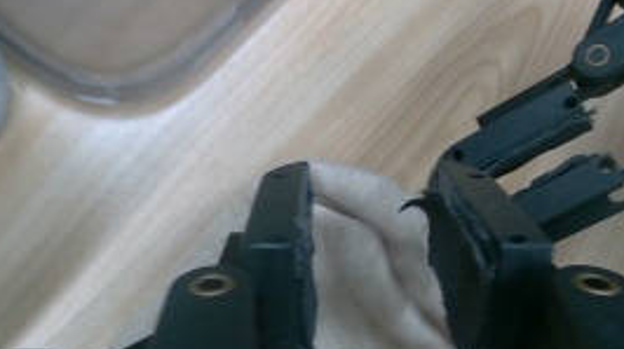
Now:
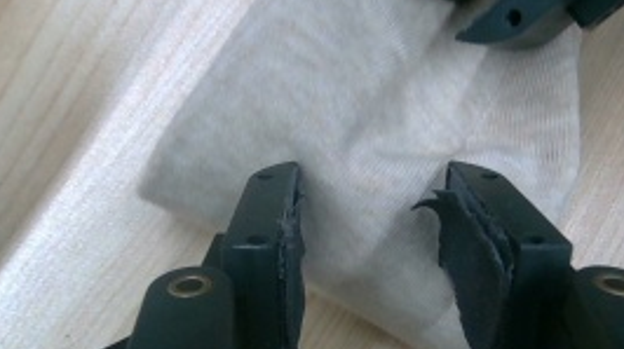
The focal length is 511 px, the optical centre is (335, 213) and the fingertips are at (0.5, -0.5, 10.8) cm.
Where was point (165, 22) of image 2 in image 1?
[149, 191]
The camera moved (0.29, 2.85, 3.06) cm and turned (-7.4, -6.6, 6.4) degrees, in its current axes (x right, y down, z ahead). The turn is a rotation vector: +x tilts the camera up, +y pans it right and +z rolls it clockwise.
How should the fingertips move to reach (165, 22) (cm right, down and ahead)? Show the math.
Match in image 1: (149, 191)
Lens distortion: small
Corrected for the turn = (149, 191) rotated by (7.4, 6.6, -6.4) degrees = (207, 143)
Parallax in y = 143 - 22 = 121 px
Pixels from centre = 143 - 213 = -70 px
Depth = (focal length * move down - pixels from centre * move ahead) / parallax = (511 * 2.85 - (-70) * 3.06) / 121 = (1456.35 - (-214.2)) / 121 = 1670.55 / 121 = 13.8 cm
Right of the camera = (x - centre x) * depth / focal length = (165 - 335) * 13.8 / 511 = -4.6 cm
Down from the camera = (y - centre y) * depth / focal length = (22 - 213) * 13.8 / 511 = -5.2 cm
Offset = (right, down, depth) - fingertips = (-4.6, -5.2, 13.8) - (0.5, -0.5, 10.8) = (-5.1, -4.7, 3.0) cm
Between the fingers? no
